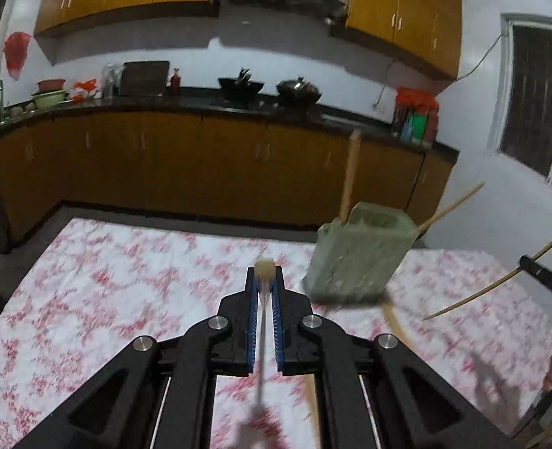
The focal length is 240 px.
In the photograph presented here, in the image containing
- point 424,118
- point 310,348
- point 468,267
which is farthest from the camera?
point 424,118

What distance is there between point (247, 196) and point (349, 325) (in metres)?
1.30

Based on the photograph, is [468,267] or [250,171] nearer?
[468,267]

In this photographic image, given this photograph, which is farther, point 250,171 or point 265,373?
point 250,171

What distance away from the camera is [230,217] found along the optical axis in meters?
1.62

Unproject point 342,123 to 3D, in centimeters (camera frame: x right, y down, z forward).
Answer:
(47.4, -69.8, 156.0)

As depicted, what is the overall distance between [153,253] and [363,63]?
83.67 inches

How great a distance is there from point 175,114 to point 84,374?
4.467ft

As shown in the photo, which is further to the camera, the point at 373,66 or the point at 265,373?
the point at 373,66

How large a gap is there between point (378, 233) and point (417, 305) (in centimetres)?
21.3

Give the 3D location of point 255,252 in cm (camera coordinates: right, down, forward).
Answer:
(-3.7, 5.0, 43.8)

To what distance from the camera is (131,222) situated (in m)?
1.45

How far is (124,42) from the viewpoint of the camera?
1287 mm

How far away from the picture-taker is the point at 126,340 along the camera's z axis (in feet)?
0.76

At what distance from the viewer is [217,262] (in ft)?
1.30

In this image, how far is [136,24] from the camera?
122.6 centimetres

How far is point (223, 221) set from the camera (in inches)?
65.41

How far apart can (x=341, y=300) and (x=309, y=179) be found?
125.0cm

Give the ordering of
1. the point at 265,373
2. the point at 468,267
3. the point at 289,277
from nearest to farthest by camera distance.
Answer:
the point at 265,373 → the point at 289,277 → the point at 468,267

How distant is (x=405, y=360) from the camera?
57 millimetres

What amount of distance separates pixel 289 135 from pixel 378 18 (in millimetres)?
1158

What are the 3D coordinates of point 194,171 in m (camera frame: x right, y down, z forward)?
(-0.497, -0.324, 1.410)

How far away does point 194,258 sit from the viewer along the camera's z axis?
0.39 meters
